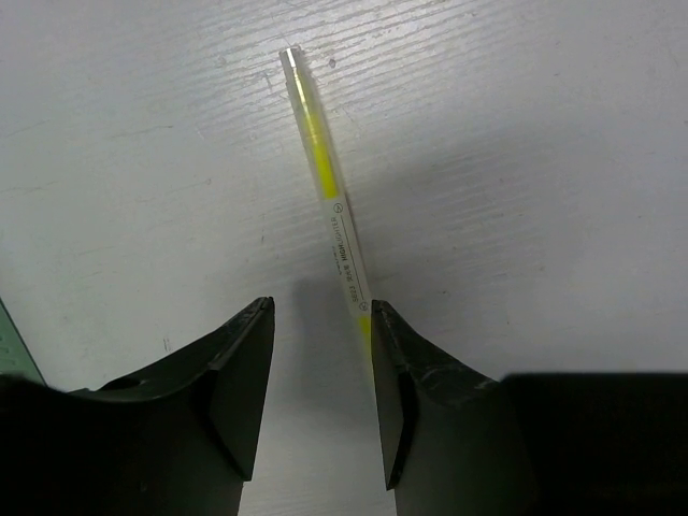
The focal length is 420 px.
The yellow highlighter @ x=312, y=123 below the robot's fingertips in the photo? no
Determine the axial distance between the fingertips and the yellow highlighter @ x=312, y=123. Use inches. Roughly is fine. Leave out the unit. 2
